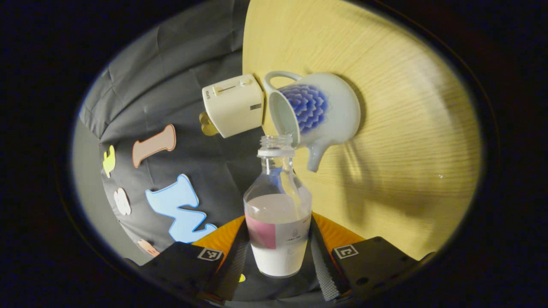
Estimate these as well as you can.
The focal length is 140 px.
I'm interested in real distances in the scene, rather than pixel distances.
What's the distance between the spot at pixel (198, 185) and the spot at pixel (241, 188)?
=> 18.3 centimeters
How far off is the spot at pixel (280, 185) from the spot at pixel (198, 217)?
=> 54.5 centimeters
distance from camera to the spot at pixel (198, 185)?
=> 48.7 centimeters
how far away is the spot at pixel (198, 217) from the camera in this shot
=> 45.9 centimeters
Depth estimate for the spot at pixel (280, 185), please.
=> 10.6 centimeters
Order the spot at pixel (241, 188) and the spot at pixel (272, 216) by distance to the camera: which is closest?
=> The spot at pixel (272, 216)
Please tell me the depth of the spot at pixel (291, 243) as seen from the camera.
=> 9.7 centimeters
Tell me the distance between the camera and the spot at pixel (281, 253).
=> 9.7 centimeters
